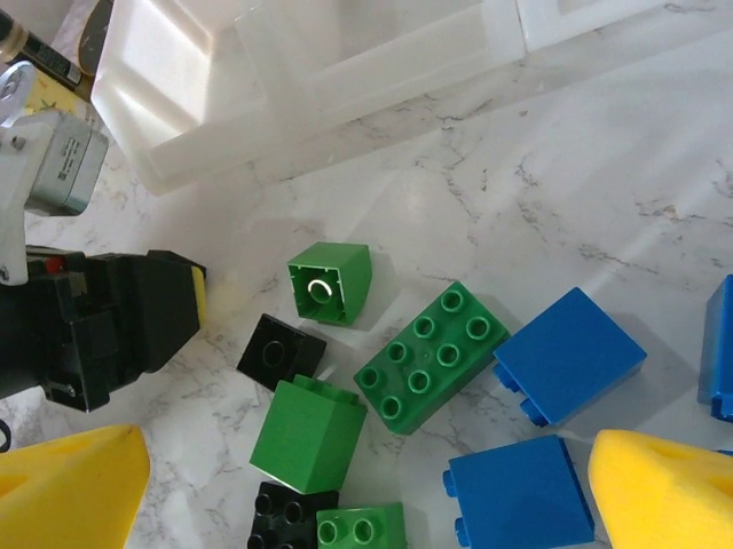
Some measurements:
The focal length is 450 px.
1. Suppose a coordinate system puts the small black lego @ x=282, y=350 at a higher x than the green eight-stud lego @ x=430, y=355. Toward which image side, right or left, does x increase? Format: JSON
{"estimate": "left"}
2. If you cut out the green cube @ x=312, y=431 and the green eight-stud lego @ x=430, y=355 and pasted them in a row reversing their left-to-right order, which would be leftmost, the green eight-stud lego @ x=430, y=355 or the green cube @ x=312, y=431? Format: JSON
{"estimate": "the green eight-stud lego"}
